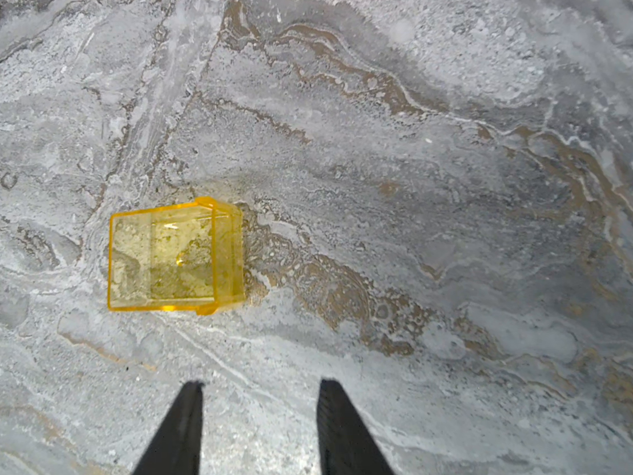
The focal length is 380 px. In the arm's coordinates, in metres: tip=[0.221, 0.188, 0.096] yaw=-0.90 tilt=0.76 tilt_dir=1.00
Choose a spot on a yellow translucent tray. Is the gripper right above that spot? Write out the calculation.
Yellow translucent tray: at (175, 248)
Where the gripper would land: (322, 351)
Offset right in the picture: about -0.077 m
Offset up in the picture: about 0.046 m
Picture right, in the arm's axes = (cos(yaw), sin(yaw)) = (cos(-0.90), sin(-0.90)) = (0.622, -0.783)
Picture up, in the arm's axes = (-sin(yaw), cos(yaw)) = (0.783, 0.622)
Move = offset right * picture right + offset up * picture up = -0.077 * (0.622, -0.783) + 0.046 * (0.783, 0.622) = (-0.012, 0.089) m
Target = tip + move = (0.221, 0.188) + (-0.012, 0.089) = (0.209, 0.277) m
Length of the move = sqrt((-0.012)^2 + 0.089^2) = 0.090 m
Lined up (within 0.02 m)? 0.090 >= 0.02, so no
